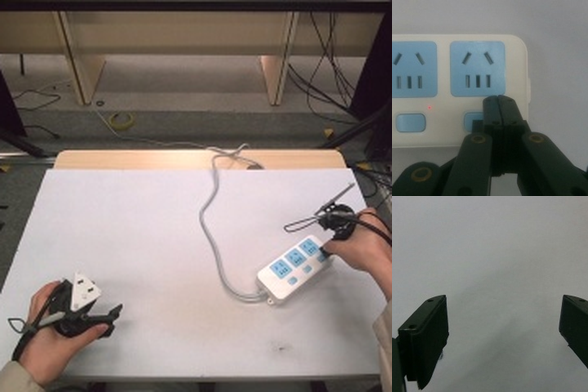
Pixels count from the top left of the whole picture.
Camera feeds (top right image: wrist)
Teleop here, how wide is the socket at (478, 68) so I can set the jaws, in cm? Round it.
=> Around 3 cm across.
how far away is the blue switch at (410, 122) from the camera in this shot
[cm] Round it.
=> About 11 cm.
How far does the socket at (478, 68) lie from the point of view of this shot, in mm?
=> Around 110 mm.
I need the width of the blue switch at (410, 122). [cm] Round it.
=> Looks like 1 cm.
